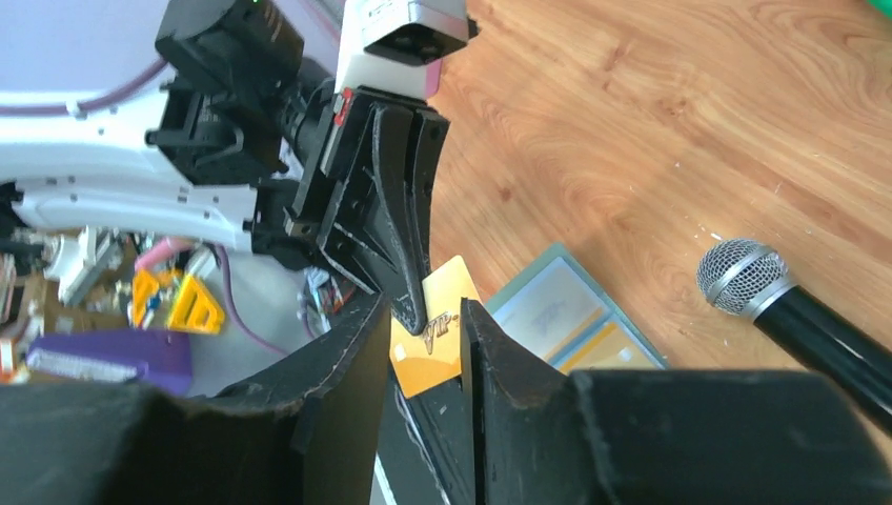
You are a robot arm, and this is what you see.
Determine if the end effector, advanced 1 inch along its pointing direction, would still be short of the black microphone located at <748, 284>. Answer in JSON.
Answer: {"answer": true}
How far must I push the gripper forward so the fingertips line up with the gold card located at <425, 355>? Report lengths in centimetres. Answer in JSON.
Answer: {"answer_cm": 3.2}
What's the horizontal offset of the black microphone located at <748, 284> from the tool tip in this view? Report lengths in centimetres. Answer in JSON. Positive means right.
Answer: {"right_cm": 19.3}
